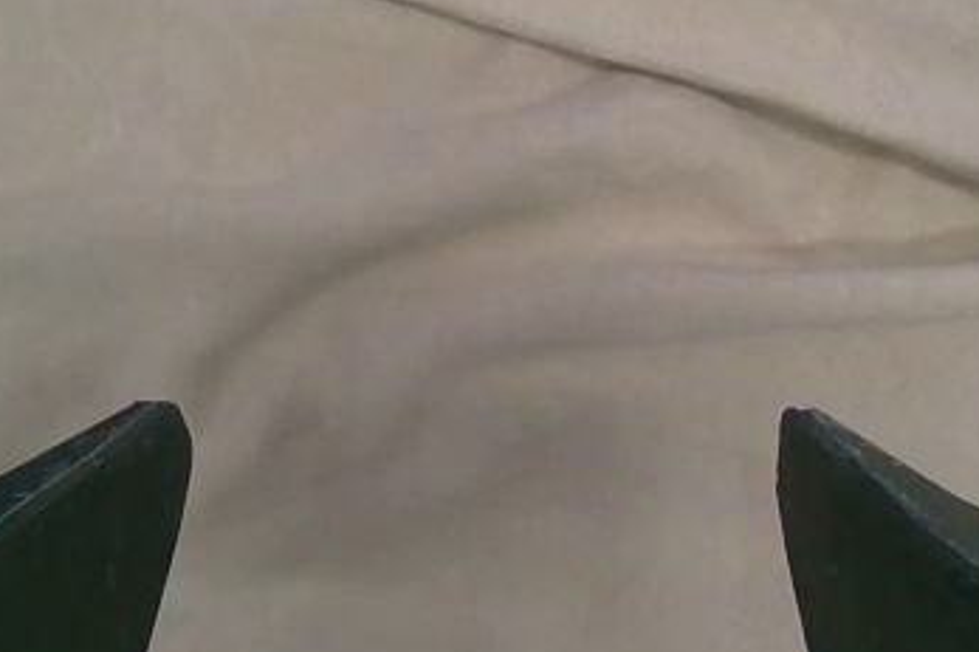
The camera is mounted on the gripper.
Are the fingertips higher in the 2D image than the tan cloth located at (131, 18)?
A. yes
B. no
B
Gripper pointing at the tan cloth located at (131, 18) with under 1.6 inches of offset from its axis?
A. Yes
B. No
B
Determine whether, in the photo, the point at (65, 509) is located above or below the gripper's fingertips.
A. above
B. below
B
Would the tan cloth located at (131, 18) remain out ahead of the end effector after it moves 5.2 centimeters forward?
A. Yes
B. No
A
